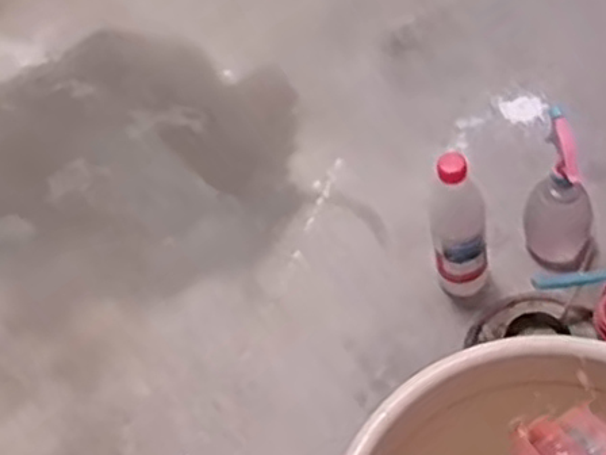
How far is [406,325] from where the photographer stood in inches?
40.80

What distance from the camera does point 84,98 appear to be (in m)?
1.409

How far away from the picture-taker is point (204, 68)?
1.410 metres

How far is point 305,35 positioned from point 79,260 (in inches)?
19.79

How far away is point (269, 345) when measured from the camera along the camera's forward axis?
1.055m

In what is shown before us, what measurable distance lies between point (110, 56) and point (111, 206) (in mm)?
334

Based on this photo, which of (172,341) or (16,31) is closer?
(172,341)

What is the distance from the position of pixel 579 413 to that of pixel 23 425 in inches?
28.73

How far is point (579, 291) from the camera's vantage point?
3.271ft

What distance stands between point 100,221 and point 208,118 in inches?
9.96

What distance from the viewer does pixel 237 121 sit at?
4.290 feet

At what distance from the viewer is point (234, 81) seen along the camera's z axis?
1.330 m

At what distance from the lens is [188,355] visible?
106.4cm

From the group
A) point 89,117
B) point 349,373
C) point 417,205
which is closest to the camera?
point 349,373

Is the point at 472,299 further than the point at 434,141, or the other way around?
the point at 434,141

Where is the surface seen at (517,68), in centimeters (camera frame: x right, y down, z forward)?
(31.7, -23.6, 124.4)

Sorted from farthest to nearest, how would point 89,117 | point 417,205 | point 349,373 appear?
point 89,117 → point 417,205 → point 349,373

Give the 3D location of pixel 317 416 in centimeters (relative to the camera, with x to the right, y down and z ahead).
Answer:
(1.7, 21.6, 98.1)

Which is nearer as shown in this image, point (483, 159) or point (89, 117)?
point (483, 159)

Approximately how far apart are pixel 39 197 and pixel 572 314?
0.758 meters

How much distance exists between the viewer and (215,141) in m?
1.312

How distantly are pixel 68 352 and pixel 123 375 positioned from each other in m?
0.081

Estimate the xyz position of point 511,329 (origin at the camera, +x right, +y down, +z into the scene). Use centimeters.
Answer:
(24.3, 11.9, 97.6)
